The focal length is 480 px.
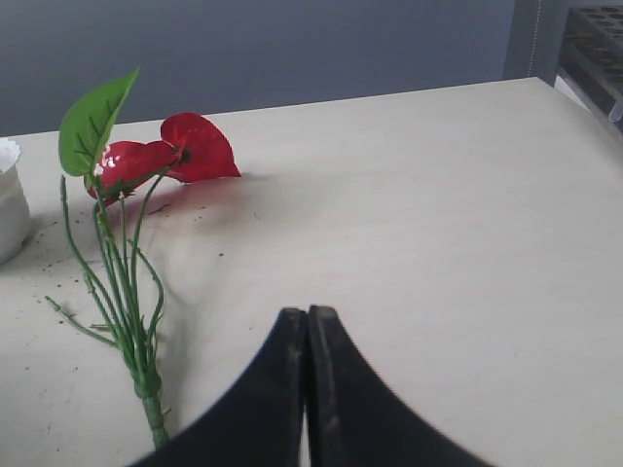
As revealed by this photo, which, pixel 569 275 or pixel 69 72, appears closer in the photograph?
pixel 569 275

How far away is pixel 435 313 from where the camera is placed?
36.5 cm

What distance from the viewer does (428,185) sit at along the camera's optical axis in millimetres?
513

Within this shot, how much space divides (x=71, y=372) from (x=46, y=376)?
1.8 cm

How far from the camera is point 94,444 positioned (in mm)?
304

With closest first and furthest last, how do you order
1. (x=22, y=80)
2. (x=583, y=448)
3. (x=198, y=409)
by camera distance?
1. (x=583, y=448)
2. (x=198, y=409)
3. (x=22, y=80)

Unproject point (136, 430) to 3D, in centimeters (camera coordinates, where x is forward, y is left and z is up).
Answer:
(30.9, 11.1, -13.8)

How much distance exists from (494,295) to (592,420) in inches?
4.30

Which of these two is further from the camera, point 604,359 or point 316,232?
point 316,232

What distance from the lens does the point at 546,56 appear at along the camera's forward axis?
2.471ft

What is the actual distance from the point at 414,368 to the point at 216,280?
0.183 meters

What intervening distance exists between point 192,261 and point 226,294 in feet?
0.198

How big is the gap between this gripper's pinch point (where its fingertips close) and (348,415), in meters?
0.049

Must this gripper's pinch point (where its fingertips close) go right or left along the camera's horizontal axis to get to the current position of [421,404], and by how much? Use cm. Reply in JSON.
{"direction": "right", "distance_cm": 7.1}

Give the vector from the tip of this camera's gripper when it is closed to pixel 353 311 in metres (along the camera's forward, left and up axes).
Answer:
(0.254, -0.035, -0.044)

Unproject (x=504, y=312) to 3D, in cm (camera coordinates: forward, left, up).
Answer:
(36.1, -14.5, -7.4)

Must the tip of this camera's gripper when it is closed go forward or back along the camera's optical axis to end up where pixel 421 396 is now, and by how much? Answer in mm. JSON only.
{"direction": "forward", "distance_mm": 190}

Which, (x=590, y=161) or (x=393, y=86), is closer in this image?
(x=590, y=161)

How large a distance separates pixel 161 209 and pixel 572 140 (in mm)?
474

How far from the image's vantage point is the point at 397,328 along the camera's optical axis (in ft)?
1.172

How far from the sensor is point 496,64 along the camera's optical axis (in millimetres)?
957

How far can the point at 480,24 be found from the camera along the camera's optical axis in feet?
3.005

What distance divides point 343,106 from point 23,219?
434 millimetres

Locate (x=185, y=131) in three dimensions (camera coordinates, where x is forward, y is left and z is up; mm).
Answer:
(500, 130, 86)

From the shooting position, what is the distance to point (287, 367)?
0.086 m

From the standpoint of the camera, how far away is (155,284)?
0.422 metres

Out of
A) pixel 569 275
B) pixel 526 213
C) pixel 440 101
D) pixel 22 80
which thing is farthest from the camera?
pixel 22 80
